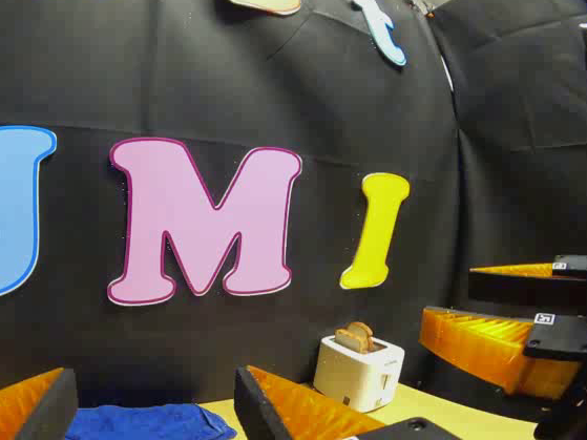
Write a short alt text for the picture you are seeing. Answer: A white toaster with bread and a blue cloth in front of a black backdrop with colorful letters.
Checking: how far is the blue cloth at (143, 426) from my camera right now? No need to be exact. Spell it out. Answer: fifty centimetres
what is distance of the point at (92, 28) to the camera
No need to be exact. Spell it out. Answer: forty-three centimetres
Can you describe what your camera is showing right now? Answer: I see a yellow surface with a white toaster holding bread and a crumpled blue cloth on it, in front of a black backdrop decorated with large colorful letters, with orange and black gripper parts at the edges of the view.
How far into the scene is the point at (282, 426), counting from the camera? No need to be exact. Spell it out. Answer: nine centimetres
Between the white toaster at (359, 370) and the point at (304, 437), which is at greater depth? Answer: the white toaster at (359, 370)
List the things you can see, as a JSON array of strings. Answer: ["white toaster", "bread slices", "blue cloth", "yellow surface", "black backdrop", "blue letter", "pink letter M", "yellow letter I", "orange and black gripper fingers"]
